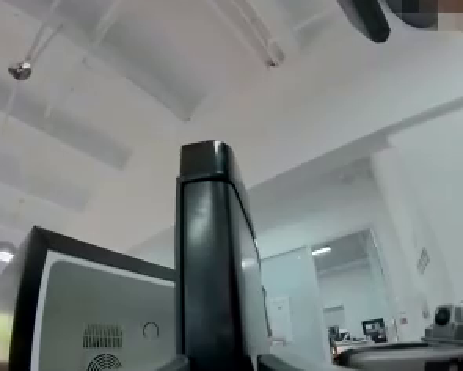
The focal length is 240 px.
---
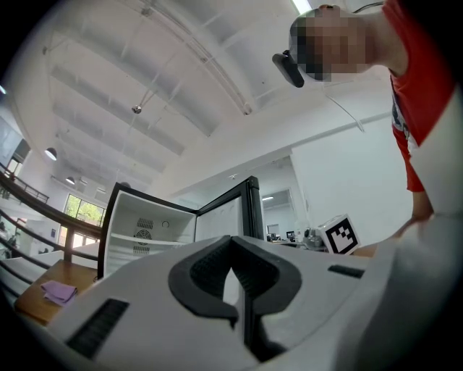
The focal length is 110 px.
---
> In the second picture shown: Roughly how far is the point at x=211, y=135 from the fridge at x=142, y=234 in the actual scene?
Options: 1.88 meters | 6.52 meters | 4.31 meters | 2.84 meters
2.84 meters
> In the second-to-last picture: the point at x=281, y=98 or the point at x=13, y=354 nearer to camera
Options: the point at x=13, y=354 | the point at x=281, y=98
the point at x=13, y=354
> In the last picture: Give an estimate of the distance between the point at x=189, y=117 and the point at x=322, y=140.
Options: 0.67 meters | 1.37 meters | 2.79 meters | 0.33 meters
2.79 meters
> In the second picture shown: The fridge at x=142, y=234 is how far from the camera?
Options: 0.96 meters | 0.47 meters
0.47 meters
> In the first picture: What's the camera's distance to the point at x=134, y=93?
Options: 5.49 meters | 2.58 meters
2.58 meters
